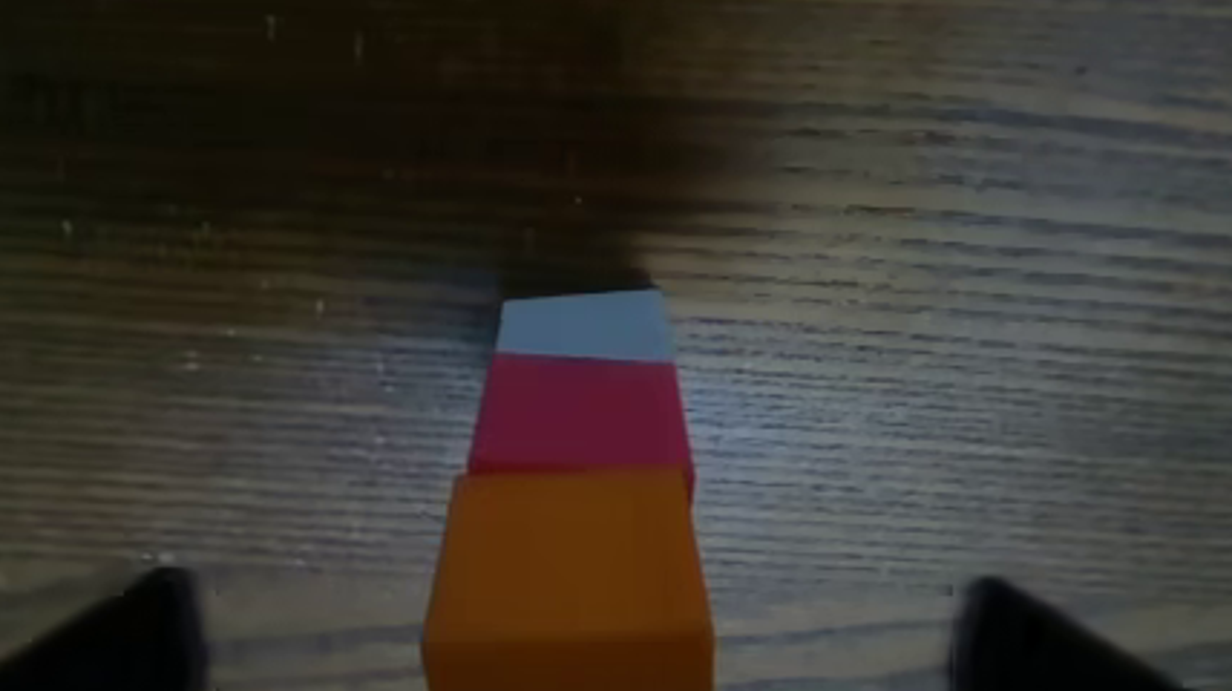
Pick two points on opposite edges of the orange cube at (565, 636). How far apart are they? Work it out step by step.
Physical size ~ 2.5 cm
Edge pixels: (424, 636), (712, 636)
Apparent size = 712 - 424 = 288 px
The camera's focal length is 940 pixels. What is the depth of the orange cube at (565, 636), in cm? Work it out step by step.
Depth = focal length * physical size / apparent size = 940 * 2.5 / 288 = 8.2 cm
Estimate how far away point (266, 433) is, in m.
0.163
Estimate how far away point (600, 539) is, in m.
0.090
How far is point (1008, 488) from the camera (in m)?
0.166
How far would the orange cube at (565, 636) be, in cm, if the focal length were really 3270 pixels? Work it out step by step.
Depth = focal length * physical size / apparent size = 3270 * 2.5 / 288 = 28.4 cm
